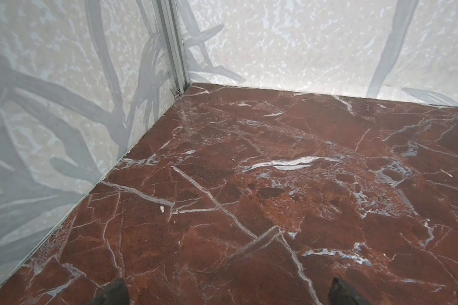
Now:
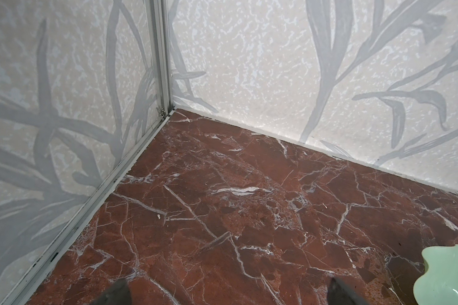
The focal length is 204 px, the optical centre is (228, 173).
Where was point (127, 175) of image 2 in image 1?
[124, 158]
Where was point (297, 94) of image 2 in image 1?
[358, 19]
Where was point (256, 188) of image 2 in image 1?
[314, 158]
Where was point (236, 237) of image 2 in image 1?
[291, 235]
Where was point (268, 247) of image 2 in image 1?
[357, 251]
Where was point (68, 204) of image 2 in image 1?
[49, 203]
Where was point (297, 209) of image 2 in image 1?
[395, 183]
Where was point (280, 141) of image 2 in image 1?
[338, 97]
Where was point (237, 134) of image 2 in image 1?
[274, 98]
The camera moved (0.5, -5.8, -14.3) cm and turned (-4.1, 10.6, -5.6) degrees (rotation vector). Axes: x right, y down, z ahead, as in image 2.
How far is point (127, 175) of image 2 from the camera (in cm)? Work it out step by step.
In image 1: (124, 158)
Lens distortion: small
Corrected for the turn = (124, 158) rotated by (4.1, -10.6, 5.6) degrees = (73, 127)
Parallax in x = 73 - 127 = -54 px
Pixels from centre = 73 - 228 = -155 px
Depth = (focal length * move right - pixels from centre * move ahead) / parallax = (204 * 0.5 - (-155) * (-14.3)) / (-54) = (102 - 2216.5) / (-54) = -2114.5 / (-54) = 39.2 cm
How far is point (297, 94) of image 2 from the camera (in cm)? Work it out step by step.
In image 1: (358, 19)
Lens distortion: small, but non-square pixels can throw off triangulation
Estimated depth ≈ 48.2 cm
